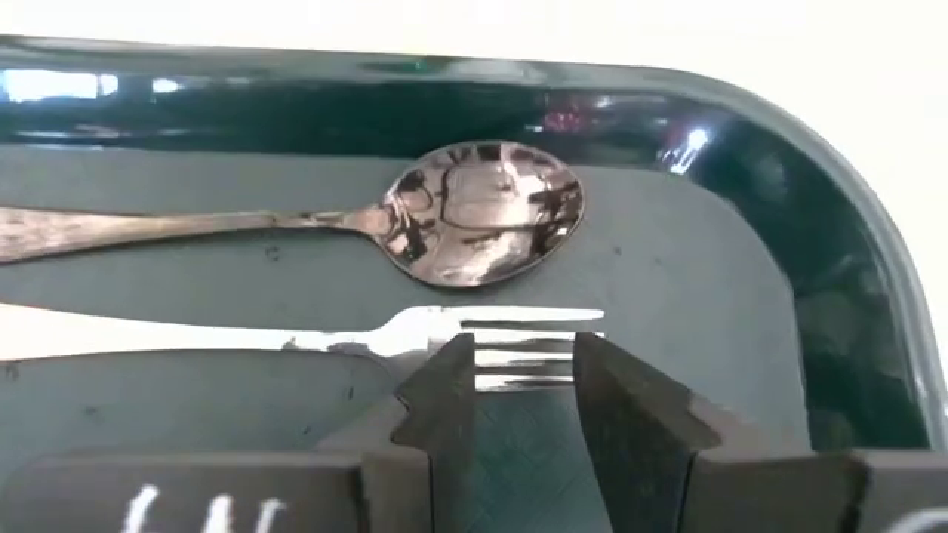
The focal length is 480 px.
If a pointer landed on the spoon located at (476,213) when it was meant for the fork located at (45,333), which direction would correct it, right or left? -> Left
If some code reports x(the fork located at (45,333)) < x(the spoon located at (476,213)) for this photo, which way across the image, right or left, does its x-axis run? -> Right
